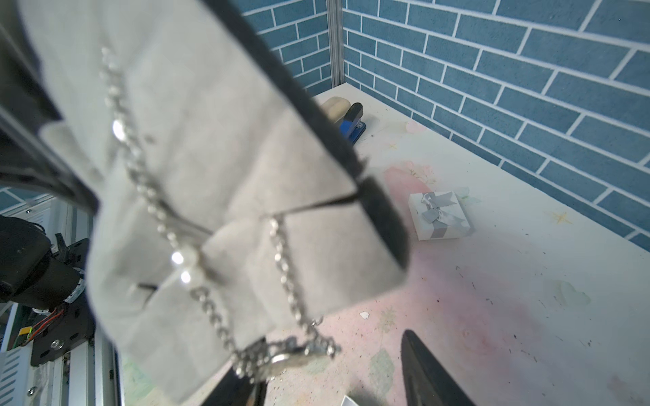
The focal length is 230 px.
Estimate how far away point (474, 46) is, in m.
0.43
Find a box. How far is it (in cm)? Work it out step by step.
Location: (441, 222)
Edge pixels: (412, 218), (463, 213)
Size in pixels = √((463 - 412)² + (218 - 213)²) = 51 px
True size ≈ 8.1 cm
Distance from the camera = focal length × true size / size in pixels = 230 × 8.1 / 51 = 36.5 cm
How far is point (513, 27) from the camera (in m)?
0.38
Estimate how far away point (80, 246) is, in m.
0.39
